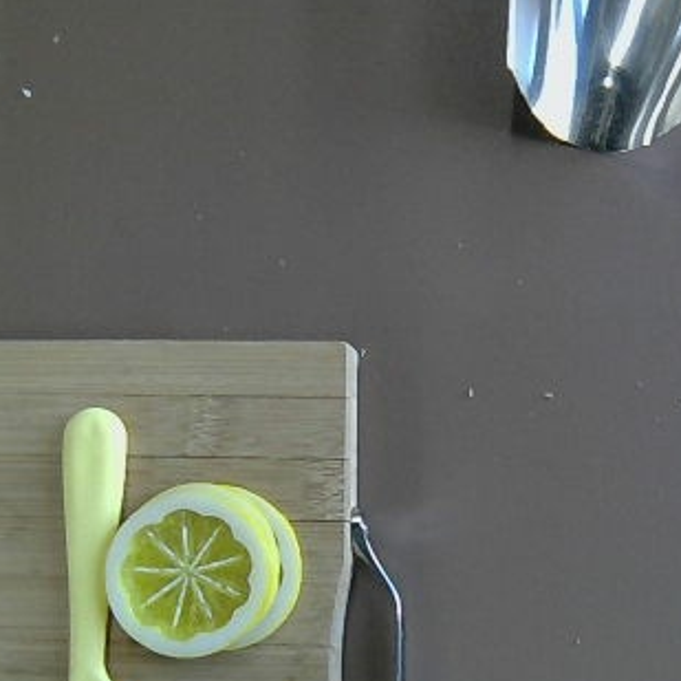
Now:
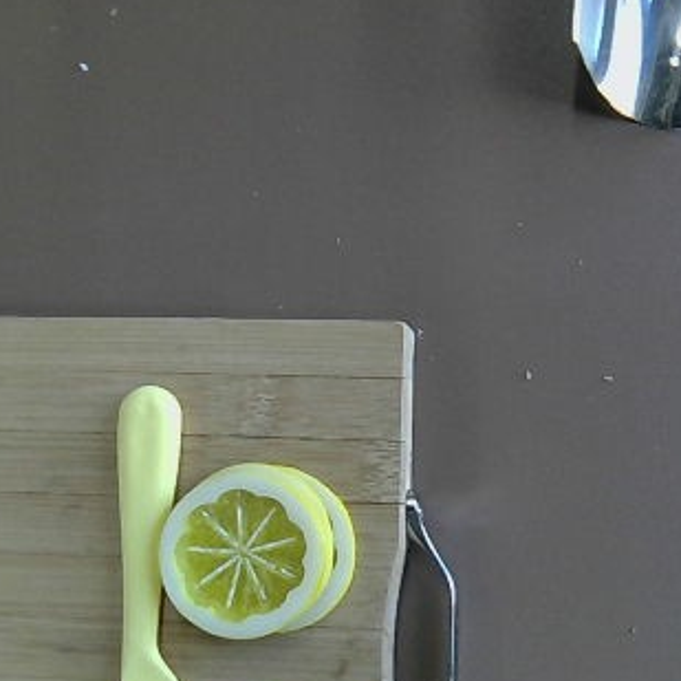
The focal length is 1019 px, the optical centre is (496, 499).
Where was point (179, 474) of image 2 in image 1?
[125, 495]
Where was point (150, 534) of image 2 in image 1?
[96, 555]
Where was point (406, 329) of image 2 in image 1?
[349, 349]
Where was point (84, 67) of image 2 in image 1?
[27, 93]
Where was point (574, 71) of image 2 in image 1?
[509, 95]
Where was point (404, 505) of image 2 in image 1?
[349, 523]
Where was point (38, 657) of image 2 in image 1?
out of view
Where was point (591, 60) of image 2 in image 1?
[526, 84]
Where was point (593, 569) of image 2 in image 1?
[537, 582]
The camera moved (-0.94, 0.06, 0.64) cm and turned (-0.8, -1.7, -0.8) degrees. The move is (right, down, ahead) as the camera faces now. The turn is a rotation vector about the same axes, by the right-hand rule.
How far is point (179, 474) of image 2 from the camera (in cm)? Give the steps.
Same point in image 1: (125, 495)
Lens distortion: small
With the camera's turn undone = (125, 495) rotated by (0.8, 1.7, 0.8) degrees = (159, 476)
Parallax in x = 159 - 179 = -20 px
Pixels from centre = 159 - 496 = -337 px
Depth = (focal length * move right - pixels from centre * move ahead) / parallax = (1019 * (-0.94) - (-337) * 0.64) / (-20) = (-957.86 - (-215.68)) / (-20) = -742.18 / (-20) = 37.1 cm
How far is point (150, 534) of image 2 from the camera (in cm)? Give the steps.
Same point in image 1: (96, 555)
Lens distortion: small
With the camera's turn undone = (96, 555) rotated by (0.8, 1.7, 0.8) degrees = (130, 535)
Parallax in x = 130 - 150 = -20 px
Pixels from centre = 130 - 496 = -366 px
Depth = (focal length * move right - pixels from centre * move ahead) / parallax = (1019 * (-0.94) - (-366) * 0.64) / (-20) = (-957.86 - (-234.24)) / (-20) = -723.62 / (-20) = 36.2 cm
